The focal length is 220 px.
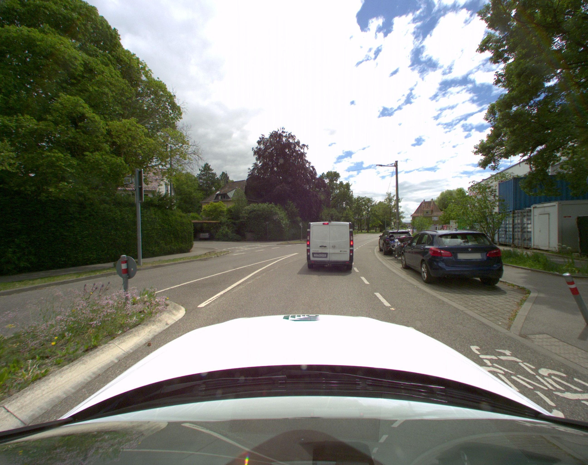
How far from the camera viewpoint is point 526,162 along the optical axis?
1060 cm

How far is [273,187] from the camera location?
147ft

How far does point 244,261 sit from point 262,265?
2.15 metres

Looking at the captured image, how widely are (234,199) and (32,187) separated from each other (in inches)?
1033

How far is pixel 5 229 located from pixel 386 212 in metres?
27.6

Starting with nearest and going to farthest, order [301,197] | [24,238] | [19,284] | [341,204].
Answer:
[19,284]
[24,238]
[301,197]
[341,204]

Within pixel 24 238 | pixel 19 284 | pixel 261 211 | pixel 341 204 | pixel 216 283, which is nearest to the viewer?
pixel 216 283

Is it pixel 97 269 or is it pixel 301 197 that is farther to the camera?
pixel 301 197

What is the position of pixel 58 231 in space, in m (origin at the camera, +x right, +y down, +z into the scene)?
(-11.16, 0.03, 10.24)

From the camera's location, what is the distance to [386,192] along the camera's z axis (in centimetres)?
2579

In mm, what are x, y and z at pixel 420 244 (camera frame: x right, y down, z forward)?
(4001, 438, 7216)

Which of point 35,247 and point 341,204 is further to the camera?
point 341,204

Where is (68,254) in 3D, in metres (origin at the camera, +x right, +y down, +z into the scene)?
(-11.03, 1.10, 10.55)

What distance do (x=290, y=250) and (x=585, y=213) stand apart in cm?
1737

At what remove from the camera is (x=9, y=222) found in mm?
8901

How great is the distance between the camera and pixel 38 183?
10220 mm

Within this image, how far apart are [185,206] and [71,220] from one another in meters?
47.4

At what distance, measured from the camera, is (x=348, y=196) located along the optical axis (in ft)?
214

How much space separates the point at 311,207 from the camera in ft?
129

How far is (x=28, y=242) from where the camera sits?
9.32 metres

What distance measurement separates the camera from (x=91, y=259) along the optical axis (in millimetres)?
11415

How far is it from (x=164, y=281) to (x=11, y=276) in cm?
720

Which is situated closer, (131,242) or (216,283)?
(216,283)
